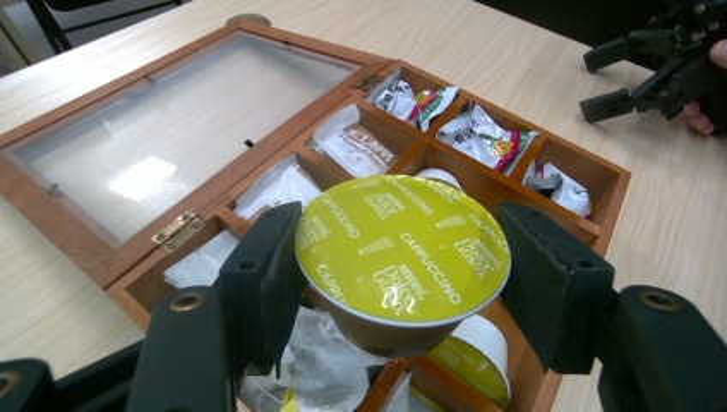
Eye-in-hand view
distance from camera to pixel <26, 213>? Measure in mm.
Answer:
216 millimeters
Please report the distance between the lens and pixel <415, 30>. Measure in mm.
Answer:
440 millimeters
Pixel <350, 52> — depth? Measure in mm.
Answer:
324 millimeters
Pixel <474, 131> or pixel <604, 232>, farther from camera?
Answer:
Pixel <474, 131>
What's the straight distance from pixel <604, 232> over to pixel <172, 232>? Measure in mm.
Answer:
245 millimeters
